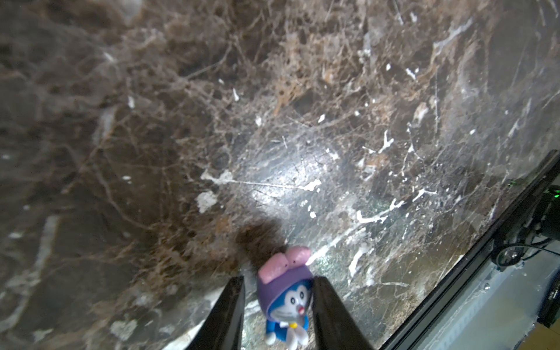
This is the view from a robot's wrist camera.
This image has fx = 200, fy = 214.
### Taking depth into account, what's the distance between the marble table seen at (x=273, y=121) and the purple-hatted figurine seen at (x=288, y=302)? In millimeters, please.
approx. 77 mm

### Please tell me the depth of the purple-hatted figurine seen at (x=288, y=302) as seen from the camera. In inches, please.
approx. 3 in

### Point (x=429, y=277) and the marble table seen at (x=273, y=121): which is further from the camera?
point (x=429, y=277)

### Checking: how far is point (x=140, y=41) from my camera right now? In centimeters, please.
approx. 7 cm

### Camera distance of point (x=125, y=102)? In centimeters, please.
approx. 7 cm

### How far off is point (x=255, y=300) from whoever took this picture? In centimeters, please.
approx. 11 cm

